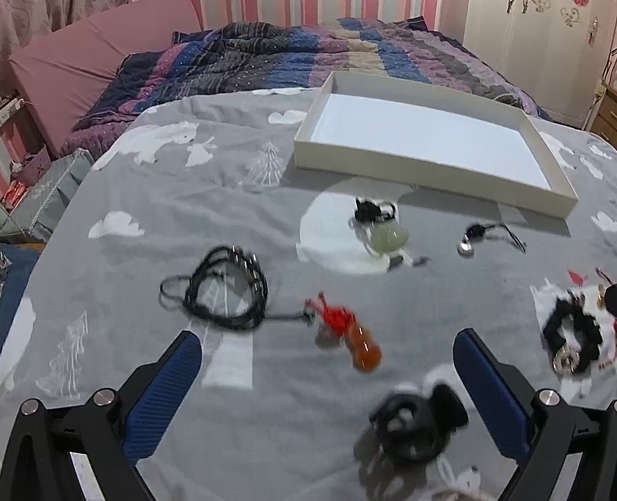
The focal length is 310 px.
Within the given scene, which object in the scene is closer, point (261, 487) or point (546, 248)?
point (261, 487)

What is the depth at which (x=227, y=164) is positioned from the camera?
332 millimetres

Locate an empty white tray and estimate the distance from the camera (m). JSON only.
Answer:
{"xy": [430, 140], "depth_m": 0.362}

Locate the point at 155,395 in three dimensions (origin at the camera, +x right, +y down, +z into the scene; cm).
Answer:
(-4.6, 4.3, 7.6)

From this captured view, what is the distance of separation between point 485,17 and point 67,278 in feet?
8.731

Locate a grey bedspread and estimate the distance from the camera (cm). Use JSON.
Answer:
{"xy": [236, 453], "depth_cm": 15.5}

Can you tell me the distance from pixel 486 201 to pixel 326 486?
303 mm

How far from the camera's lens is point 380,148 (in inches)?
13.61

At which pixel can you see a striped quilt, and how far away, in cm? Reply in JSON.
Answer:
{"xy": [306, 55], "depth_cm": 128.9}

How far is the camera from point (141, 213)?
0.285m

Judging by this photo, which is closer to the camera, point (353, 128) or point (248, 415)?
point (248, 415)

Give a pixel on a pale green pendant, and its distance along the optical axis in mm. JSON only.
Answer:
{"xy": [387, 237], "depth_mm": 254}

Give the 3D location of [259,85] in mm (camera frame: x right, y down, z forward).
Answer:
(-191, -618, 1030)

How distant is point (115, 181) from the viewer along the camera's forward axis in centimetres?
32.6

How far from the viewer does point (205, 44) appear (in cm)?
137.3

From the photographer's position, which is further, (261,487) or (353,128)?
(353,128)

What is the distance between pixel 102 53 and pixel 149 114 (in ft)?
4.574

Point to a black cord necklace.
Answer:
[220,288]

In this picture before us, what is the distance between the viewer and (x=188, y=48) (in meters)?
1.285

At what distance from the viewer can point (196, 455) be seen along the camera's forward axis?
0.153m

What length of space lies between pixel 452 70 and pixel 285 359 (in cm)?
153.5

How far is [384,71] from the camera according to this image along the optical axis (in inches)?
44.38
